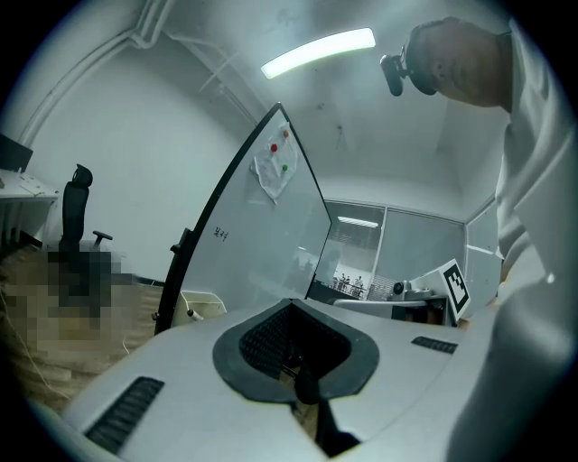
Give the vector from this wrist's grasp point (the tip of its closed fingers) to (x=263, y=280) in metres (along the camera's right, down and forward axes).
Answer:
(-0.130, 0.175, 0.513)

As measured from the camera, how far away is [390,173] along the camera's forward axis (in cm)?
189.1

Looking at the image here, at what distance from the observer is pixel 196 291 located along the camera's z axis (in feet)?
1.127

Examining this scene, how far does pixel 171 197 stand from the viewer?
1560mm

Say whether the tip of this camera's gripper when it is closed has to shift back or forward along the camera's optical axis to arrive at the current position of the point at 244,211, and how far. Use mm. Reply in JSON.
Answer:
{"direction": "forward", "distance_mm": 333}

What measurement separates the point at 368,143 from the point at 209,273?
3.038 m

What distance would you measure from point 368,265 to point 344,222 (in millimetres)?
742

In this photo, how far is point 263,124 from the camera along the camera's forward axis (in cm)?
40.8

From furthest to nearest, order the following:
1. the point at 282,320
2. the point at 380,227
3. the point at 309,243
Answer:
1. the point at 380,227
2. the point at 309,243
3. the point at 282,320

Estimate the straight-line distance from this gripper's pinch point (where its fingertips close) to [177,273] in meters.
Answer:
0.346

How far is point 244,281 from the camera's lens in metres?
0.514

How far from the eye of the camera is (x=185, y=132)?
1.435 metres

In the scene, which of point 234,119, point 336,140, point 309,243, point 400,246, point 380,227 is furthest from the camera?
point 336,140

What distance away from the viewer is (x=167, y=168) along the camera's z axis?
4.622 ft

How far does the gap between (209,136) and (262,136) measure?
84.93 inches

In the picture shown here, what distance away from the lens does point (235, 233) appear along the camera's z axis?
43.1cm

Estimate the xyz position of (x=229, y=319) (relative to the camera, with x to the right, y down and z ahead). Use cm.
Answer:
(-3.5, 5.1, 6.8)

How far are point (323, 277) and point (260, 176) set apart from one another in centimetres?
179.4

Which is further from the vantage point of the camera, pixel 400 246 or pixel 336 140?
pixel 336 140

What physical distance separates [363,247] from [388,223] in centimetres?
52.6

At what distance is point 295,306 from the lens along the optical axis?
3.89 inches

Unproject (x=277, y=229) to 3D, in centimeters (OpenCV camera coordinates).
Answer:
(-5.2, -1.3, 63.0)

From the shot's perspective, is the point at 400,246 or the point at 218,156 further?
the point at 218,156

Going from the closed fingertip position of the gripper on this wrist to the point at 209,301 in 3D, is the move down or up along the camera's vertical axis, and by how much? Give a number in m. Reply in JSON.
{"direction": "down", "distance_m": 0.156}

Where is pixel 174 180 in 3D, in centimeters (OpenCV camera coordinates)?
(-162.7, -75.1, 154.0)

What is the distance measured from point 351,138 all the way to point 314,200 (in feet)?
7.334

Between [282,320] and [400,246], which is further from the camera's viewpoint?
[400,246]
